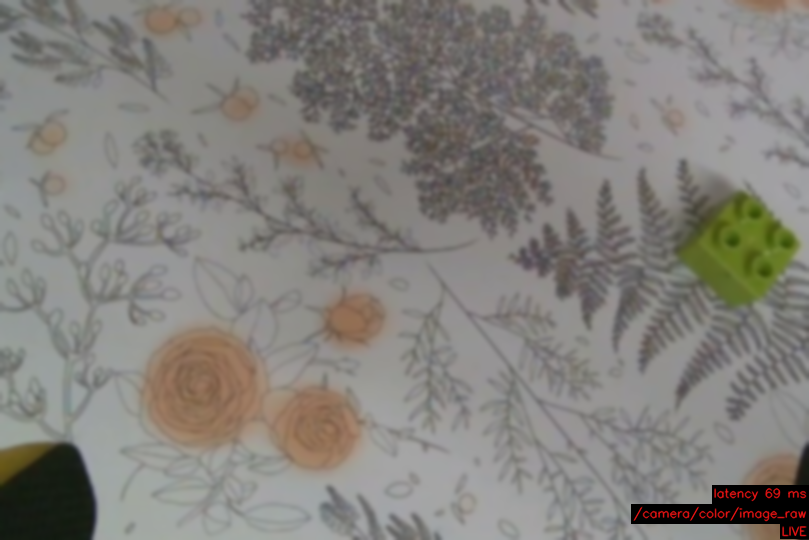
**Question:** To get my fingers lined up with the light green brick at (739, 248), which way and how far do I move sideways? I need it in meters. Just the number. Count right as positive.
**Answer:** 0.115

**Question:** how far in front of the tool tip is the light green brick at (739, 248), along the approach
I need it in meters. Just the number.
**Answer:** 0.169

